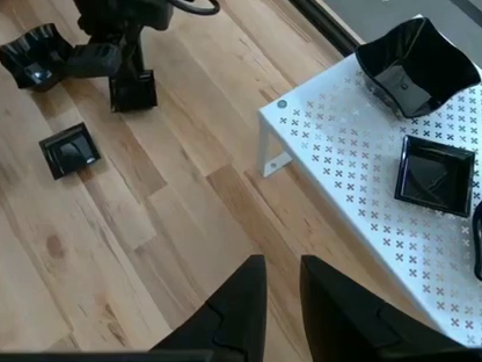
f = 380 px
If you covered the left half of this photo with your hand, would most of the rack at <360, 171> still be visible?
yes
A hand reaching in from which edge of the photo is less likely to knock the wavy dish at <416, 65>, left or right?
left
